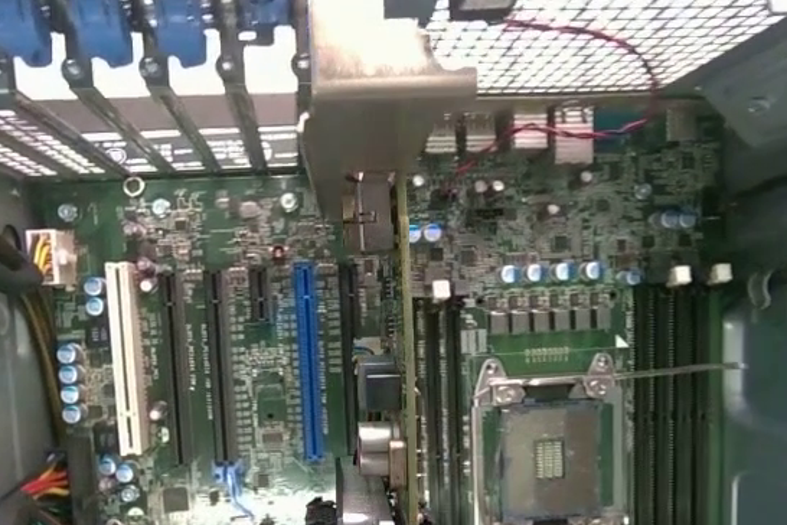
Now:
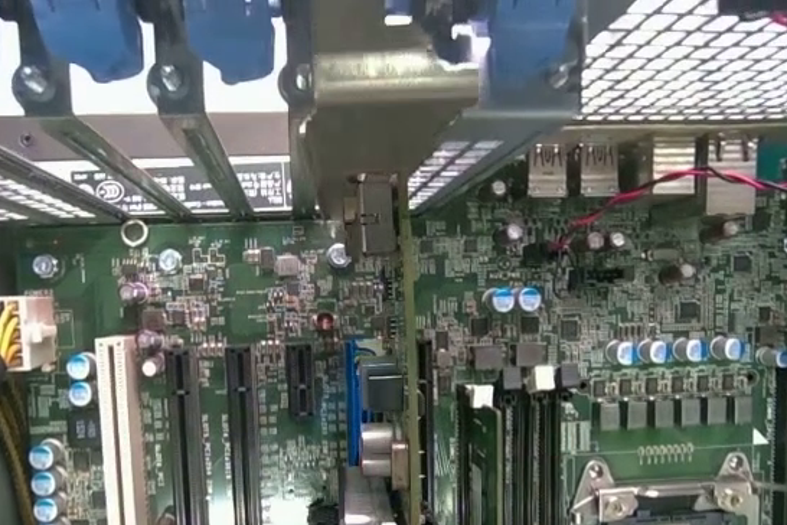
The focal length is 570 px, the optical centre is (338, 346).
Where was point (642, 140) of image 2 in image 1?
[510, 109]
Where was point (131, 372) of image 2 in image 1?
[133, 289]
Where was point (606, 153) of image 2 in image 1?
[485, 120]
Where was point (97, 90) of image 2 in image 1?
[108, 72]
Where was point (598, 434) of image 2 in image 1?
[492, 339]
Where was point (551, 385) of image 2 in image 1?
[446, 295]
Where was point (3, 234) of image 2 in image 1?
[36, 188]
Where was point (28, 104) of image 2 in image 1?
[70, 81]
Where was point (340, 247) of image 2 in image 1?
[289, 196]
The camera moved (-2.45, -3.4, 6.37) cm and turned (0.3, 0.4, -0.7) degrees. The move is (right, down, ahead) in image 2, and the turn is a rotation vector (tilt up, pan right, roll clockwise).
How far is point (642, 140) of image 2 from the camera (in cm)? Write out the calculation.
Same point in image 1: (510, 109)
Lens distortion: small
Without the rotation = (510, 109) rotated by (-0.3, -0.4, 0.7) degrees = (508, 115)
Shift in x = 508 − 642 = -134 px
Pixels from centre = 508 − 338 = 170 px
Depth = (focal length × move right − pixels from centre × move ahead) / shift = (570 × (-2.45) − 170 × 6.37) / (-134) = (-1396.5 − 1082.9) / (-134) = -2479.4 / (-134) = 18.5 cm
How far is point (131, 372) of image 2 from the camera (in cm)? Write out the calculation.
Same point in image 1: (133, 289)
Lens distortion: small
Without the rotation = (133, 289) rotated by (-0.3, -0.4, 0.7) degrees = (129, 289)
Shift in y = 289 − 372 = -83 px
Pixels from centre = 289 − 346 = -57 px
Depth = (focal length × move down − pixels from centre × move ahead) / shift = (570 × (-3.4) − (-57) × 6.37) / (-83) = (-1938 − (-363.09)) / (-83) = -1574.91 / (-83) = 19.0 cm
